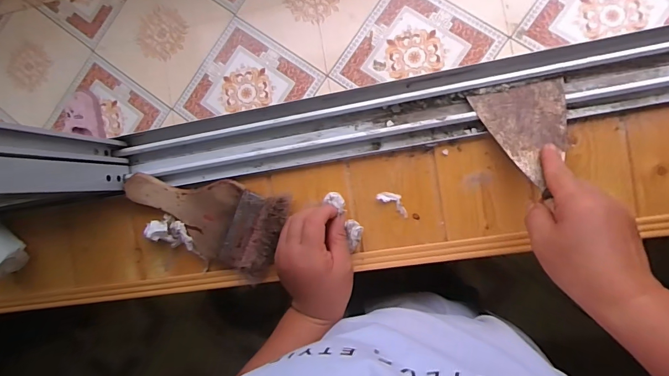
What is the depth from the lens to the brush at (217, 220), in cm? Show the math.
Edges: (123, 189), (279, 239)
True span across the line of sight: about 19.2 cm
Span in pixels = sqrt((279 - 123)^2 + (239 - 189)^2) = 164 px
Focal length: about 390 px
Distance = focal length * true span / span in pixels = 390 * 19.2 / 164 = 45.7 cm
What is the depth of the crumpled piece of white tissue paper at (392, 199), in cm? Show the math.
Edges: (376, 195), (408, 215)
True span across the line of sight: about 4.1 cm
Span in pixels = sqrt((408 - 376)^2 + (215 - 195)^2) = 38 px
Distance = focal length * true span / span in pixels = 390 * 4.1 / 38 = 42.1 cm
